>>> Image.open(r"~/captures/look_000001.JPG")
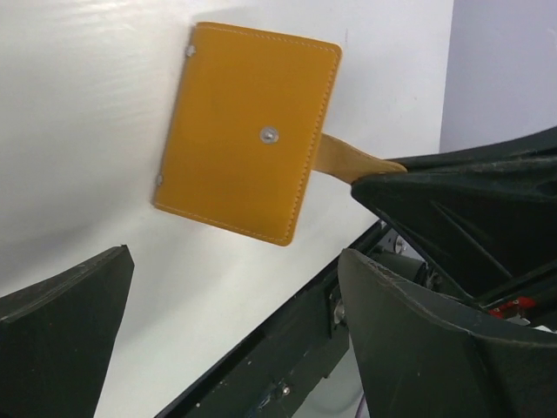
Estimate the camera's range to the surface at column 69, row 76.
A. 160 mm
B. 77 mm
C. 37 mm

A

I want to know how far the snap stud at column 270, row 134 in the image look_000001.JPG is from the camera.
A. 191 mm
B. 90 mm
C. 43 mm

A

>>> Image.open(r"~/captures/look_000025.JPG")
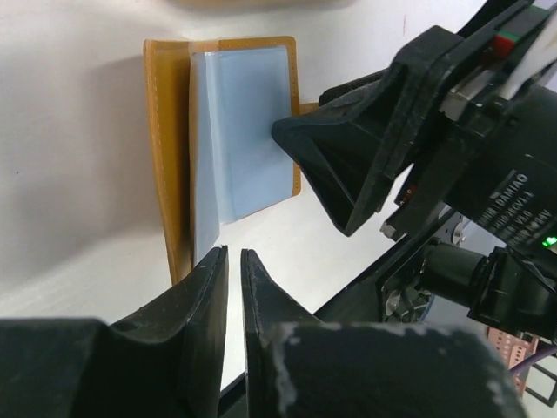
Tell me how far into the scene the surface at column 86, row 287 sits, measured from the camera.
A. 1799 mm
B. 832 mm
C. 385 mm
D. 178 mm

D

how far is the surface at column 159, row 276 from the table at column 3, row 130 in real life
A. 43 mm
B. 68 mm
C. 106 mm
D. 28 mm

C

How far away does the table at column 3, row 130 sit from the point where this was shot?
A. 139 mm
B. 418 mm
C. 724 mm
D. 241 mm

A

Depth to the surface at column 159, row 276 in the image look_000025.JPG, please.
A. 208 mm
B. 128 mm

A

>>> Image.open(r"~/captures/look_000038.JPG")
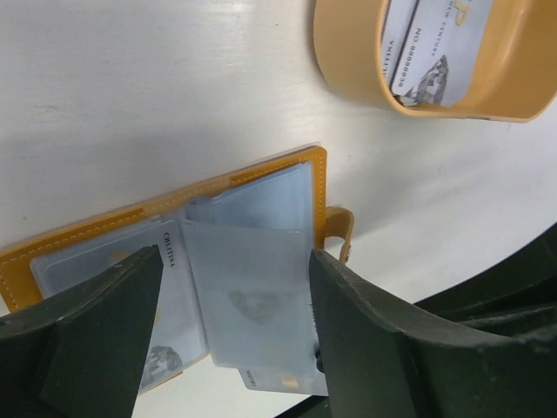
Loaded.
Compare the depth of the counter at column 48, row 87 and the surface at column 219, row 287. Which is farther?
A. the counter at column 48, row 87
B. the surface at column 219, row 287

B

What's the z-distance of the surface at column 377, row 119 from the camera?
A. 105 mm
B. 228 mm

B

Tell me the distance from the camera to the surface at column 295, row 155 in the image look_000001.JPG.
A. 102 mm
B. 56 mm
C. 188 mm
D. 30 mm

C

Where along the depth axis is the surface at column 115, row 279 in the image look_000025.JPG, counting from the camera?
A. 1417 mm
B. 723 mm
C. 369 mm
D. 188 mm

D

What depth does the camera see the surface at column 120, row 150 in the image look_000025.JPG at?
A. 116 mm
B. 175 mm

B

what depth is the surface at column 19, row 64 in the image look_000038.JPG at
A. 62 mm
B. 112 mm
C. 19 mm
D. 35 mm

B

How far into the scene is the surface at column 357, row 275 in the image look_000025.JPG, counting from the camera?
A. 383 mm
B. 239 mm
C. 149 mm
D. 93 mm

A

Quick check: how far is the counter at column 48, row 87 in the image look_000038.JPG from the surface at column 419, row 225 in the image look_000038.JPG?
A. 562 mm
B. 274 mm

B

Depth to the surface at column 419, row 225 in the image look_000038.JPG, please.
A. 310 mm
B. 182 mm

A

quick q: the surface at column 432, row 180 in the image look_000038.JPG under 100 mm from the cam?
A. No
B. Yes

A

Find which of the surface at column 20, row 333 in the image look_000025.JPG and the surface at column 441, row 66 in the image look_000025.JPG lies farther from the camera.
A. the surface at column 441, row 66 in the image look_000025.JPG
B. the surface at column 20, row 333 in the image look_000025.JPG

A

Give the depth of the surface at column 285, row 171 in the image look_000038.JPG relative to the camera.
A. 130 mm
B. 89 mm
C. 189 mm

C

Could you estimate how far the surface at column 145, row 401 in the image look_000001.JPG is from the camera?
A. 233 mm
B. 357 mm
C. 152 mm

A

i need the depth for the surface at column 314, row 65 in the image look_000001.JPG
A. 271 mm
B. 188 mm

B

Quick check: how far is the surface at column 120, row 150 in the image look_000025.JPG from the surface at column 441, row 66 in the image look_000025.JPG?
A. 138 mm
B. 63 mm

A

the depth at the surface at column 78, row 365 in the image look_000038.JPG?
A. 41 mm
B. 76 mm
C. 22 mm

B

